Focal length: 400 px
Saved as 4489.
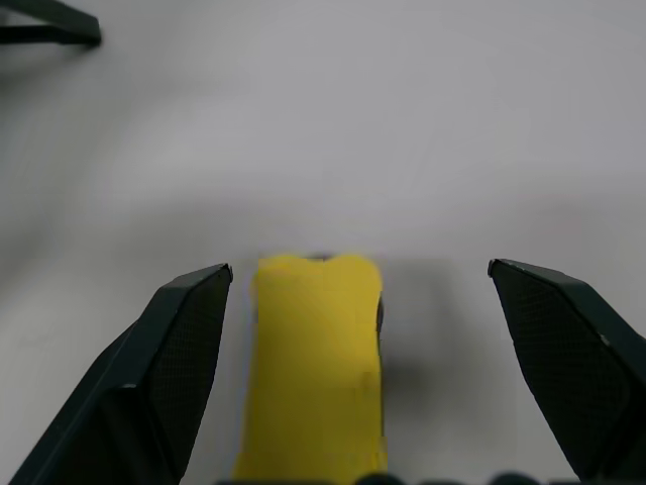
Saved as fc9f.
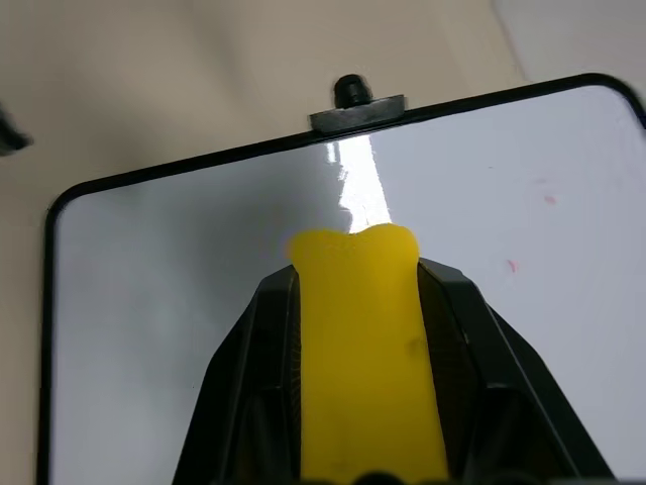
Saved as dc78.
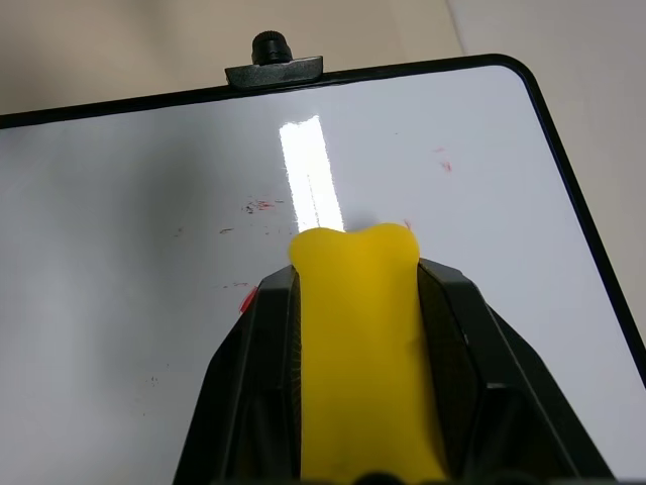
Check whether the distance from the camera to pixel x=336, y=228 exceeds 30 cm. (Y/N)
N

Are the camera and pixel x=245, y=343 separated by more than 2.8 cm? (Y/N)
Y

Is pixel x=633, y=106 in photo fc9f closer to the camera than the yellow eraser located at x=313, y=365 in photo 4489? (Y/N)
N

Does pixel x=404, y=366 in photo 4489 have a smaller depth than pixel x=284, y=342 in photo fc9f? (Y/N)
N

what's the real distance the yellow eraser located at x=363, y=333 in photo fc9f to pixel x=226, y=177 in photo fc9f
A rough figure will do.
7 cm

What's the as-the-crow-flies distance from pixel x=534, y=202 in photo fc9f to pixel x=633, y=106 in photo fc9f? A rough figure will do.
5 cm

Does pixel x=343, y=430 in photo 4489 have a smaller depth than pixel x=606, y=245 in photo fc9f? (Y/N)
Y

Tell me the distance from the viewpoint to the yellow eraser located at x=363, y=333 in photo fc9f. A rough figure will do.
9 cm

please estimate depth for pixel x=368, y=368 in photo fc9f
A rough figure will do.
8 cm

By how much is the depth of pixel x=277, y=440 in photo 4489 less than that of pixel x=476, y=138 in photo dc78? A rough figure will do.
4 cm

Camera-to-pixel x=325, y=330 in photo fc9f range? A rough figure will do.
9 cm

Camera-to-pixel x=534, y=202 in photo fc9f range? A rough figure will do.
12 cm

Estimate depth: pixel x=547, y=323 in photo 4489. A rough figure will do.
8 cm

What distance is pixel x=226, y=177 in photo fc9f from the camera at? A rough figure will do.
12 cm

